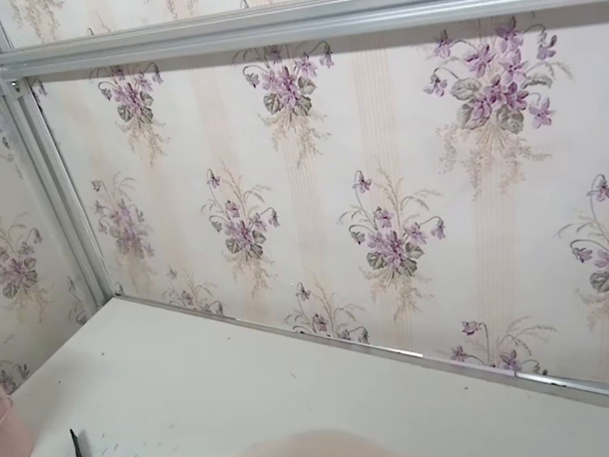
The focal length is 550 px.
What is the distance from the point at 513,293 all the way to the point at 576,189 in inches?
5.09

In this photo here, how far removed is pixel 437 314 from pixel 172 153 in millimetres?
392

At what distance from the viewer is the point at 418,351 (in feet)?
2.291

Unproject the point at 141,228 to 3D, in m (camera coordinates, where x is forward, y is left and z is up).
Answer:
(0.830, 0.255, 0.001)

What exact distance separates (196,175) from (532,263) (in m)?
0.422

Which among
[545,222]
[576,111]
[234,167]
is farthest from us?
[234,167]

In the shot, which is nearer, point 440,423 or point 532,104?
point 532,104

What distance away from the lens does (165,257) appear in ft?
2.749

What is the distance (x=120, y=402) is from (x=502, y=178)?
0.525 m

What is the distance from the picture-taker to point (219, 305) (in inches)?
32.55

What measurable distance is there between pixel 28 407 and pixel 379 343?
0.484m

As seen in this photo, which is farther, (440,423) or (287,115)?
(287,115)

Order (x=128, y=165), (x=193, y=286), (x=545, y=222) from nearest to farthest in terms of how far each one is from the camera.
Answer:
(x=545, y=222) → (x=128, y=165) → (x=193, y=286)

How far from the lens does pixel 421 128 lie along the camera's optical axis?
0.570 meters

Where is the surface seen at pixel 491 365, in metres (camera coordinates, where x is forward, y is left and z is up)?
(0.662, -0.217, -0.151)

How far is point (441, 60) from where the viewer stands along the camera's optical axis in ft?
1.733

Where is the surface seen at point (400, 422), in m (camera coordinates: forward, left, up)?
(0.594, -0.100, -0.194)

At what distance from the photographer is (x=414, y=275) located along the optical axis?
65.5 cm

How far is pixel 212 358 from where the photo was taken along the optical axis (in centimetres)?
73.6

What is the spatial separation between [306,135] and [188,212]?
23.4cm

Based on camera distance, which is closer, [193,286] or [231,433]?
[231,433]

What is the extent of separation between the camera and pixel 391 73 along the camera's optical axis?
1.822ft

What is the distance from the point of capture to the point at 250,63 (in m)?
0.614
